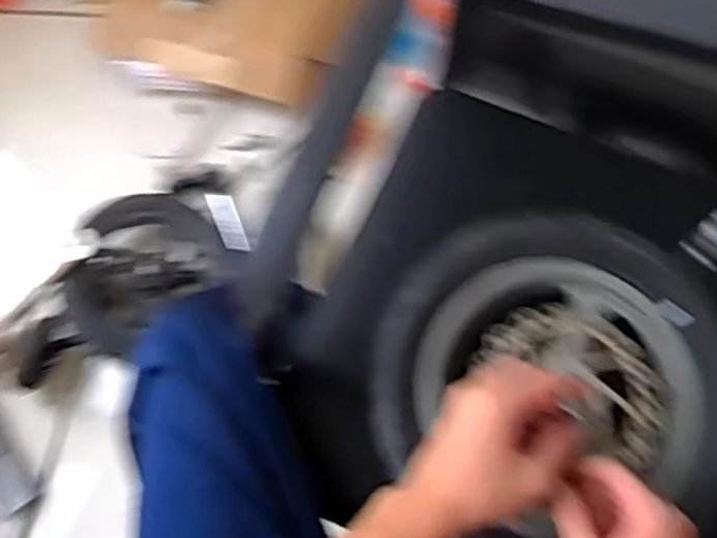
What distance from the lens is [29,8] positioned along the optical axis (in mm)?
1285

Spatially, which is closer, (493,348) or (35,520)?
(493,348)

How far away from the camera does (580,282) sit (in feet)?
2.071

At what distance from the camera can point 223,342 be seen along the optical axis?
626mm

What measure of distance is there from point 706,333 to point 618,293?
7.2 cm

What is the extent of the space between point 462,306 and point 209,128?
0.756 m

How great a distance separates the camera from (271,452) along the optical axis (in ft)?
2.006

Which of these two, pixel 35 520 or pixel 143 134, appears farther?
pixel 143 134

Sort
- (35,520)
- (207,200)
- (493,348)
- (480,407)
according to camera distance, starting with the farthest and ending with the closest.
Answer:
1. (207,200)
2. (35,520)
3. (493,348)
4. (480,407)

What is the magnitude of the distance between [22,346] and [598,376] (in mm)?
839

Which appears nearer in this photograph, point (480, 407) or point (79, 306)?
point (480, 407)

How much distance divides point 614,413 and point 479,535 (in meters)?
0.146

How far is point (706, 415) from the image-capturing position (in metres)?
0.610

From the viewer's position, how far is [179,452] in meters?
0.605

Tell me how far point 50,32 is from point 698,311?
43.87 inches

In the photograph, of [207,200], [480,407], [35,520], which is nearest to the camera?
[480,407]

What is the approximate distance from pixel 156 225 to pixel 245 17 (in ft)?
1.172

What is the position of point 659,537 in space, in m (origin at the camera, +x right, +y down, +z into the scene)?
(0.193, 0.171, 0.503)

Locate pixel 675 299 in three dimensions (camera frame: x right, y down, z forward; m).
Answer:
(0.255, 0.023, 0.615)

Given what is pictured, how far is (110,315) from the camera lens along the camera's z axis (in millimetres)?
1156

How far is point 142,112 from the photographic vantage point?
1.257 metres

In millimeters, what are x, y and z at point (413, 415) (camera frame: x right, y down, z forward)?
(44, 117, 621)

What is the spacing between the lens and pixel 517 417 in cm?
52.8
